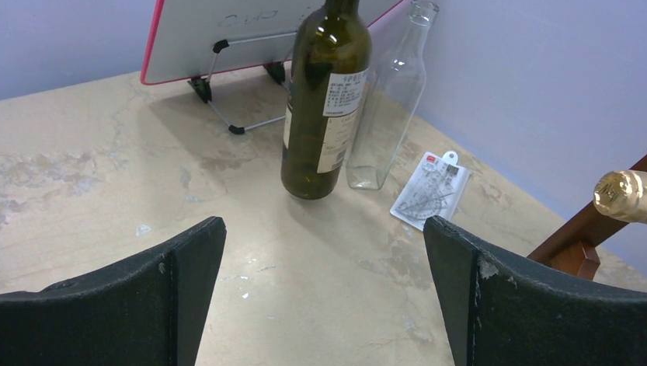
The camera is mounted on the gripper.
camera depth of the red-edged board at (x=225, y=27) (cm) ... 44.8
the gold-capped wine bottle at (x=623, y=196) farther than point (x=144, y=264) by (cm) ... 9.1
distance from the green bottle at (x=326, y=97) to the gold-capped wine bottle at (x=623, y=196) (cm) ... 23.5
closest between the rack post at (x=583, y=236) and point (x=581, y=316) ... point (x=581, y=316)
depth difference (point (x=175, y=116) farther than point (x=193, y=199)) (cm) ... 10.5
depth separation the green bottle at (x=326, y=97) to point (x=596, y=172) (cm) ... 15.4
